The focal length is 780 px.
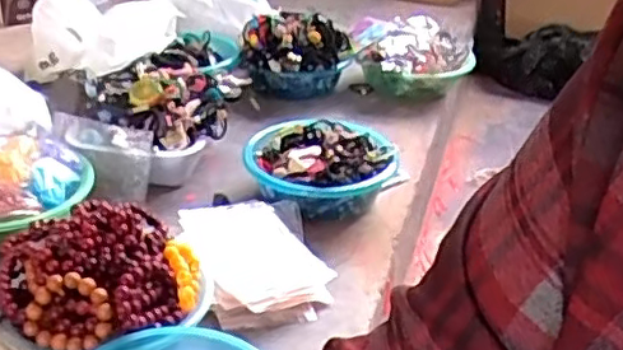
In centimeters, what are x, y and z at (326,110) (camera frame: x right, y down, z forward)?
(3.0, -12.8, 153.6)

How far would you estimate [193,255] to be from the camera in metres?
0.905

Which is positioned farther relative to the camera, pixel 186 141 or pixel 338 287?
pixel 186 141

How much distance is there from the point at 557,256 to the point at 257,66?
3.977 feet

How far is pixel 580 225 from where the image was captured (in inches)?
9.44

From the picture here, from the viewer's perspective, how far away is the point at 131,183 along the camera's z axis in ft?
3.815

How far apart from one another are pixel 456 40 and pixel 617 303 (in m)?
1.347

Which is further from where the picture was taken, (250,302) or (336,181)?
(336,181)

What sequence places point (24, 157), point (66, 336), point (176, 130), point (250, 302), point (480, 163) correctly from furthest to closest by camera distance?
point (480, 163)
point (176, 130)
point (24, 157)
point (250, 302)
point (66, 336)

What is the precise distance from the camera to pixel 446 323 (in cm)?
28.6

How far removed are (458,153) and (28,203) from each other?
1.093 metres

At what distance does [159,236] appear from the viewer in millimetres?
896

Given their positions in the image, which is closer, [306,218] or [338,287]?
[338,287]

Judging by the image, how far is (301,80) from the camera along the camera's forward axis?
4.749 feet

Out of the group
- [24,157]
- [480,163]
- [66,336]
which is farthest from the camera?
[480,163]

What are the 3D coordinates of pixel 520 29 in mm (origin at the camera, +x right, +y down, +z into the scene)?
(621, -431, 2333)

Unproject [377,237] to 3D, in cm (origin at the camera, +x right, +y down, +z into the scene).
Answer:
(9.4, 8.9, 110.7)

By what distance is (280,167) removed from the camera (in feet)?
3.737

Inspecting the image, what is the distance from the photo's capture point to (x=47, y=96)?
1.364 metres

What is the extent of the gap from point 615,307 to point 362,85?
4.452 feet

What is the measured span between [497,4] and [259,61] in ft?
3.763

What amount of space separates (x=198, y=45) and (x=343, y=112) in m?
0.314

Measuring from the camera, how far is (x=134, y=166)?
3.765 ft
